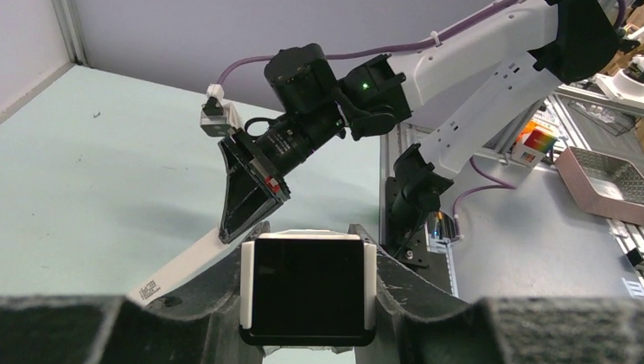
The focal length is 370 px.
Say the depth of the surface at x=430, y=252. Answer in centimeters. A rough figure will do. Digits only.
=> 64
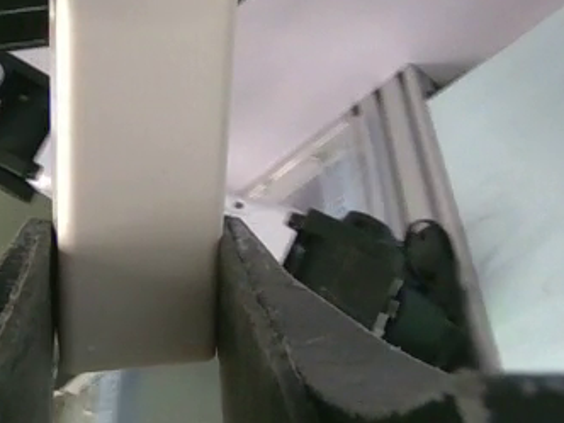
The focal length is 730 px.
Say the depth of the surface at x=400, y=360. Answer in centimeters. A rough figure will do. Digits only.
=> 8
